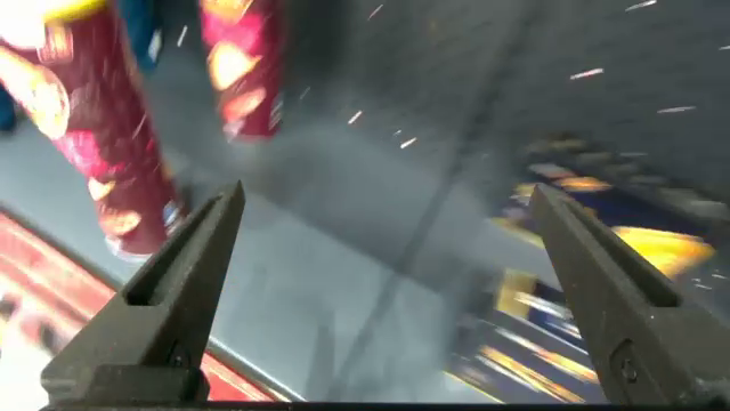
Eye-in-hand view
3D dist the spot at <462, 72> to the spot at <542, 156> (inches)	4.3
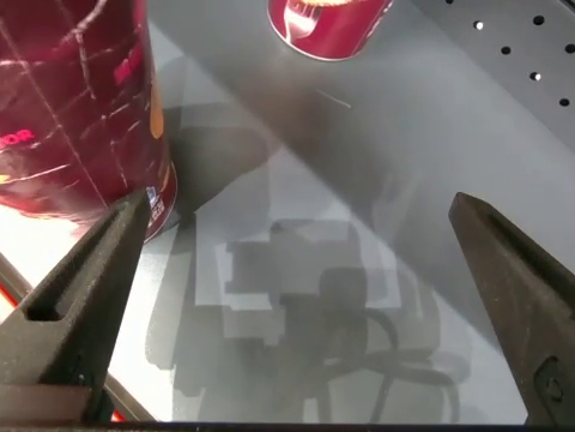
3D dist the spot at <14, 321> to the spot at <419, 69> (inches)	10.7
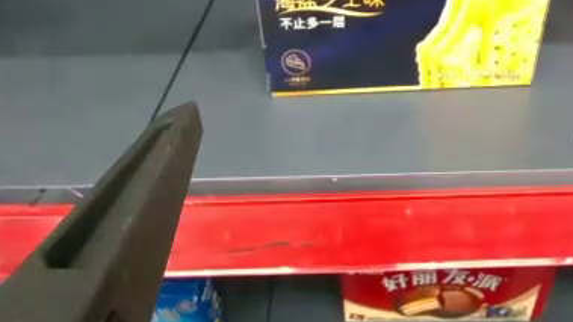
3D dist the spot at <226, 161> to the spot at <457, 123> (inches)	4.8
